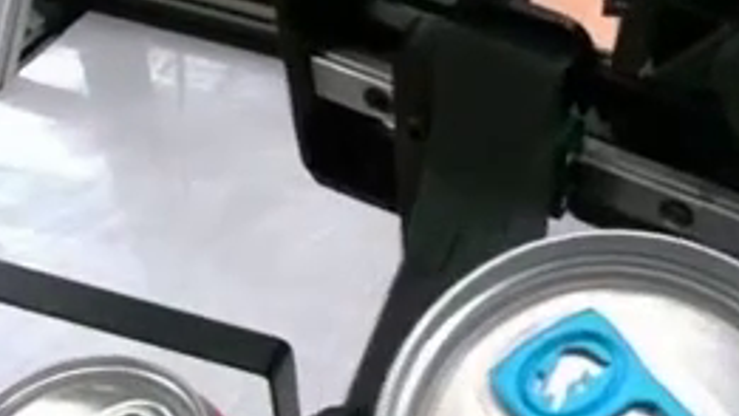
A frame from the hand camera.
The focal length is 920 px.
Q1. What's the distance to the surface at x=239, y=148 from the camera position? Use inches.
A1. The surface at x=239, y=148 sits about 21.9 inches away.

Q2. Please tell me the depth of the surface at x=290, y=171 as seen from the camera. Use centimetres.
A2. Approximately 54.2 centimetres.

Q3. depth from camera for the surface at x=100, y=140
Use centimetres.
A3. It's about 55.9 centimetres away.

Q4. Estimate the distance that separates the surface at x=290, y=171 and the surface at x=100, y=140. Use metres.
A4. Straight line: 0.106 metres.

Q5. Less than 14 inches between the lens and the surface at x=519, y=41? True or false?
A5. True

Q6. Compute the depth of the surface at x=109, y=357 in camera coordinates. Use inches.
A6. Depth: 9.1 inches.

